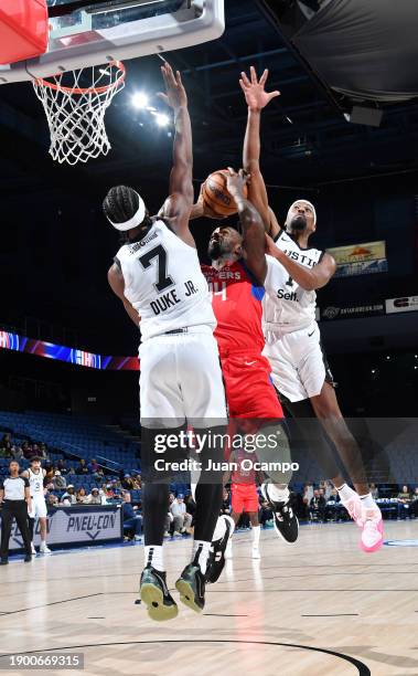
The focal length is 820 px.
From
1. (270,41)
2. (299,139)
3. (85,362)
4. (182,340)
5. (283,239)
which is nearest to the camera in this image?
(182,340)

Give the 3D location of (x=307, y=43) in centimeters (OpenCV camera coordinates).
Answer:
(73, -219, 614)

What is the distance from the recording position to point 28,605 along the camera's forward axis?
891cm

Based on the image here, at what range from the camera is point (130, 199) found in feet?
13.6

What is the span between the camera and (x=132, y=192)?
4176 mm

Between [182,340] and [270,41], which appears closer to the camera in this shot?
[182,340]

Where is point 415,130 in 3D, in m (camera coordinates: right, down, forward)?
(5.41, -5.42, 21.56)

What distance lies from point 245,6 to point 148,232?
13346mm

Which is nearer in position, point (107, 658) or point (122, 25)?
point (122, 25)

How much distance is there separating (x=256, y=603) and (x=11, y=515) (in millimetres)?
5896

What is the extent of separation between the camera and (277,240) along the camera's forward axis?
4902 mm

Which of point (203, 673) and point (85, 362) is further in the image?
point (85, 362)

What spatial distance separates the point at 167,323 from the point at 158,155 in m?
16.3

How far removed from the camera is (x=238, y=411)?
5055 millimetres

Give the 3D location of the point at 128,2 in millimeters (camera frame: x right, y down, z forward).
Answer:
(-498, -2071, 5090)

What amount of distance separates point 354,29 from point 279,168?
17.2 m

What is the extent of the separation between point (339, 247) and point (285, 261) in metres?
21.2

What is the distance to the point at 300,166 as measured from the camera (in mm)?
23125

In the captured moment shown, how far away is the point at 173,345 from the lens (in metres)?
4.15

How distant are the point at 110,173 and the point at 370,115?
14353mm

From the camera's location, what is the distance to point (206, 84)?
18016 mm

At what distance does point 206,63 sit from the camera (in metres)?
17.8

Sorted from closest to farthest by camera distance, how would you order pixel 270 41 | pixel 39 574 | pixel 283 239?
pixel 283 239 → pixel 39 574 → pixel 270 41
